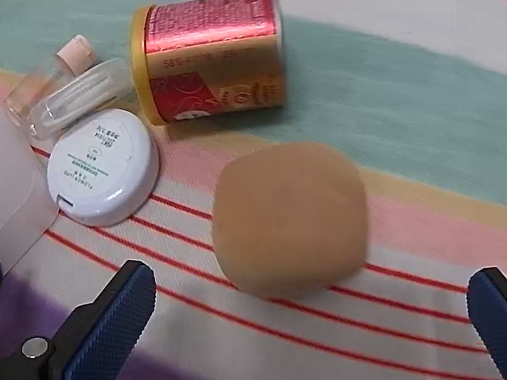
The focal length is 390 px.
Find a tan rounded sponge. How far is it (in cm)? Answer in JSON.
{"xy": [290, 213], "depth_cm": 14.7}
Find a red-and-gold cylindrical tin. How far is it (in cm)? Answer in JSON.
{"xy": [203, 57], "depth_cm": 14.4}
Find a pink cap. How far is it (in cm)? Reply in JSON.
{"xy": [77, 51], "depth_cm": 18.4}
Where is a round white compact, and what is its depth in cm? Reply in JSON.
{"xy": [105, 165], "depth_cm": 15.4}
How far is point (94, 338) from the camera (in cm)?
7.1
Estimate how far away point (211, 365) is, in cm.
13.1
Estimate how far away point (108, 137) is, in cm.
16.1
